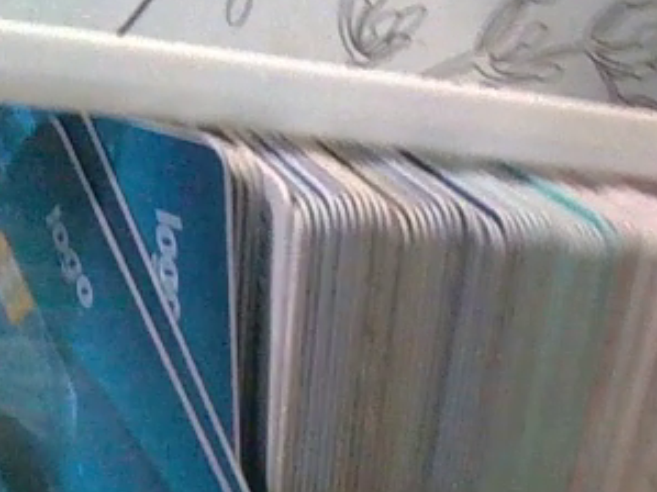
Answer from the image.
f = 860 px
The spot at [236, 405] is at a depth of 8.9 cm.
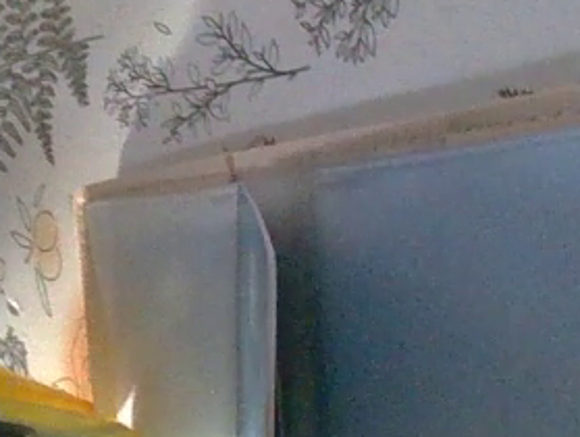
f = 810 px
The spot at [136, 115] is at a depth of 17.6 cm.
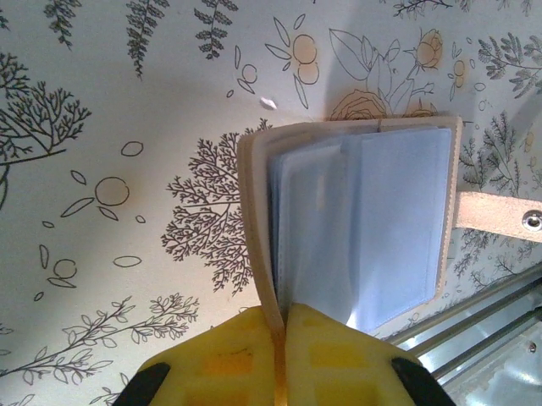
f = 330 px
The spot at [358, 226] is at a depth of 14.0 cm.
